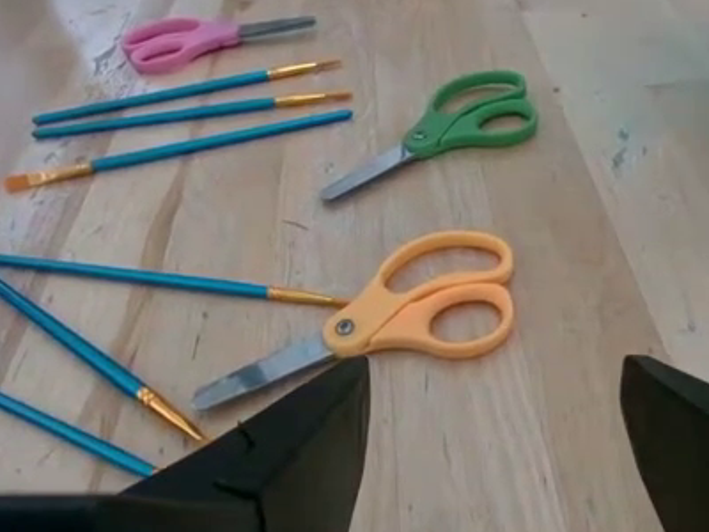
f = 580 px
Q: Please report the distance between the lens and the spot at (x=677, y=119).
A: 0.255 m
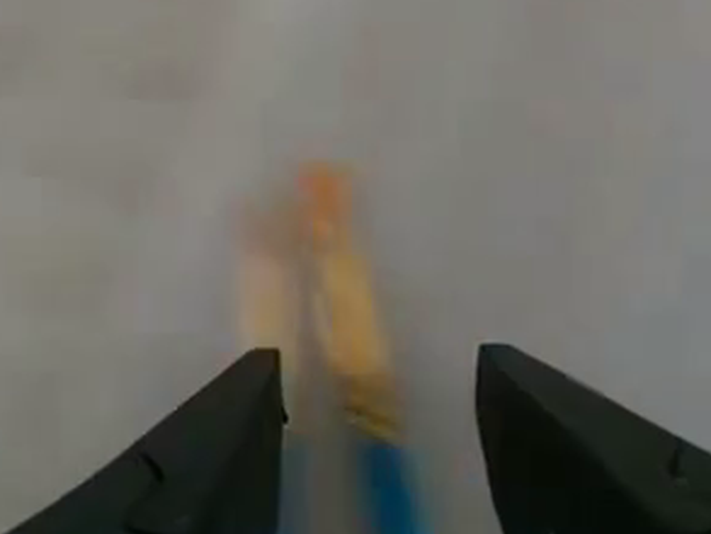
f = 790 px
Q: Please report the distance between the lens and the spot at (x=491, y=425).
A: 0.102 m
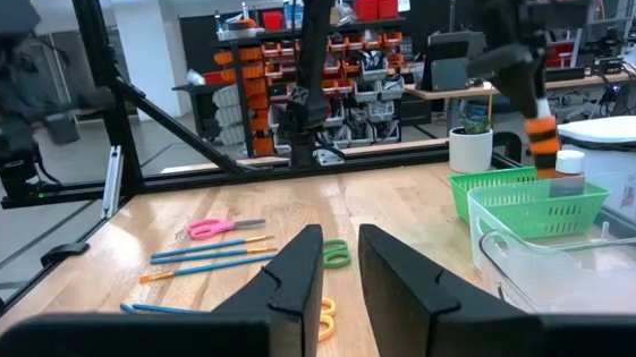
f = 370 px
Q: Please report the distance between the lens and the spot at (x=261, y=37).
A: 2.417 m
